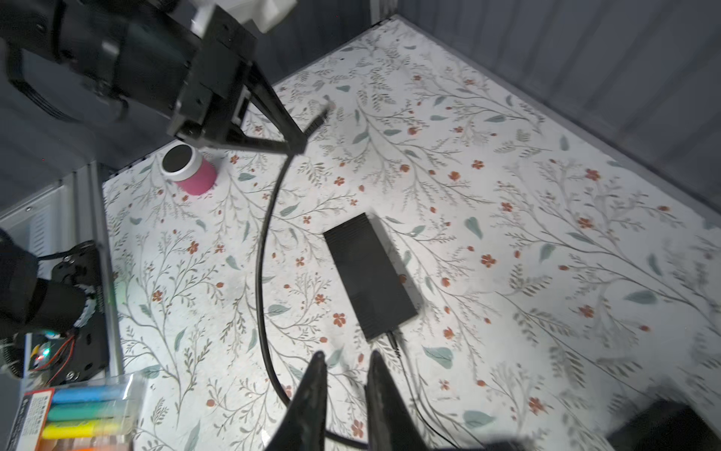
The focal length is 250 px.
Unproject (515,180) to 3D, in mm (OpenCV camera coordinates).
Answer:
(242, -53, 364)

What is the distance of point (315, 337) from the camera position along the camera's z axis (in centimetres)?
31.6

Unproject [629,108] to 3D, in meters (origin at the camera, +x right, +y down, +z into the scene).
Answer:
(0.389, -0.143, 0.349)

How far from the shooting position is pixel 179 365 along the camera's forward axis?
12.78 inches

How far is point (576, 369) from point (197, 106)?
0.405m

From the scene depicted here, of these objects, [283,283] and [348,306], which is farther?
[283,283]

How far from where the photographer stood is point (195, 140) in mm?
186

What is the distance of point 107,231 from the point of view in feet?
1.444

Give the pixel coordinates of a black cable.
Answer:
(261, 247)

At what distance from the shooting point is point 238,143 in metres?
0.191

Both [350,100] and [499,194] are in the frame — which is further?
[350,100]

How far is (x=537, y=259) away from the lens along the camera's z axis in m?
0.314

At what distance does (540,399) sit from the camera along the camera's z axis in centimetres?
25.6

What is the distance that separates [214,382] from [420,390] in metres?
0.244

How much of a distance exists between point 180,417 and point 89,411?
110mm

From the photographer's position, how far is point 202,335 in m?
0.337

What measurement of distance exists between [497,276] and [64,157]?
792 mm

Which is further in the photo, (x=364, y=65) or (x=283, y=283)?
(x=364, y=65)
